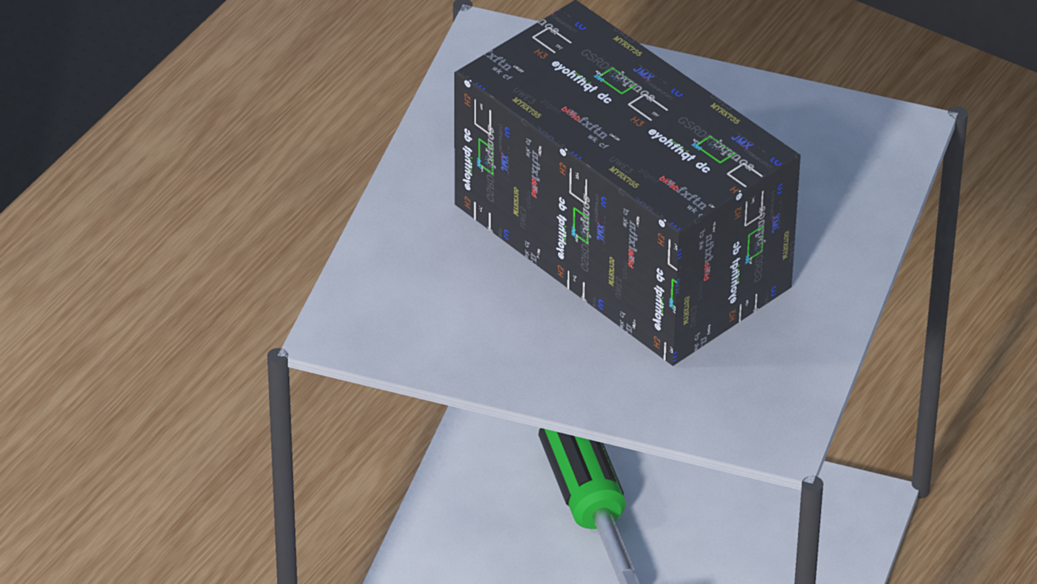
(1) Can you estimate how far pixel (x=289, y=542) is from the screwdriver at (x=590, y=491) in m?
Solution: 0.20 m.
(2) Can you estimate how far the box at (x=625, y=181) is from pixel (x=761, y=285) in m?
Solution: 0.08 m.
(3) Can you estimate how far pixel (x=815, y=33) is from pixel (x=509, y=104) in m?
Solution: 0.52 m.
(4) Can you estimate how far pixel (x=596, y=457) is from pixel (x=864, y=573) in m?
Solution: 0.13 m.
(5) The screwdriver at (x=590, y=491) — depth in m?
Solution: 1.99 m.
